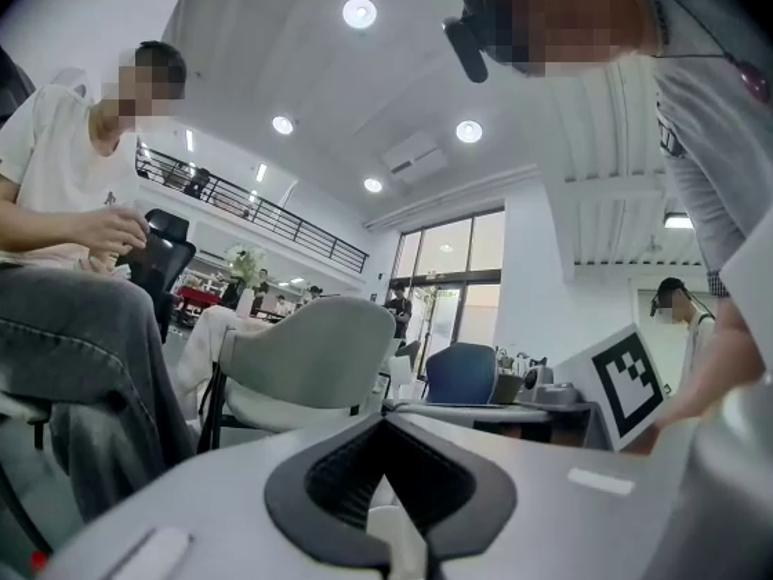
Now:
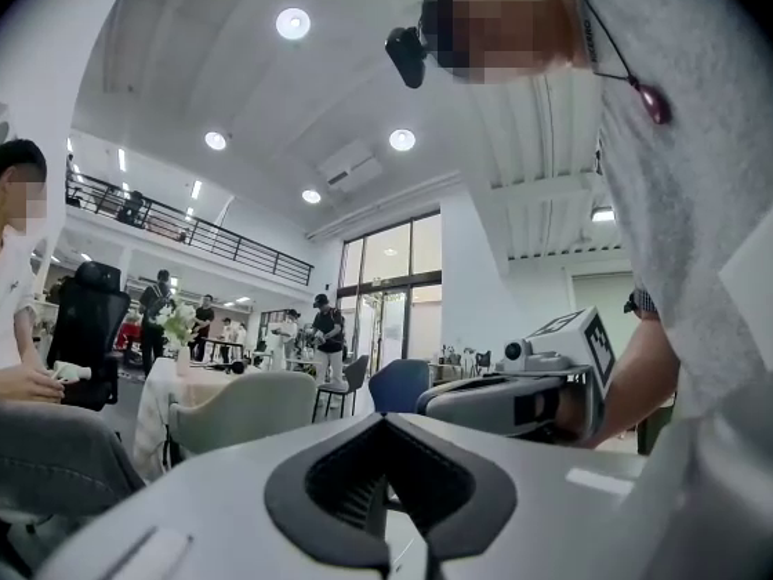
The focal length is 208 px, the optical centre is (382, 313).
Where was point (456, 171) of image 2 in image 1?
[522, 168]
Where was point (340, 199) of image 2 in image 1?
[401, 190]
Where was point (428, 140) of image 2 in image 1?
[496, 133]
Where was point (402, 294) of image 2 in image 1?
[456, 291]
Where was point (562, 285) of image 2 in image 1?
[627, 298]
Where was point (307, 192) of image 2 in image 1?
[368, 181]
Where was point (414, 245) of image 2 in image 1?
[474, 241]
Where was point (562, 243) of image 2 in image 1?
[631, 250]
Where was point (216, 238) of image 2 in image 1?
[278, 218]
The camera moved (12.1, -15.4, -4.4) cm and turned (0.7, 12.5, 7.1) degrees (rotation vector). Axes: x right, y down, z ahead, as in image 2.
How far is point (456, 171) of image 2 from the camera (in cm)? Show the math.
In image 1: (522, 168)
Lens distortion: too large to triangulate
Estimated depth ≈ 400.3 cm
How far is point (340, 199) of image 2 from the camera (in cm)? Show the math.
In image 1: (401, 190)
Lens distortion: too large to triangulate
Estimated depth ≈ 574.4 cm
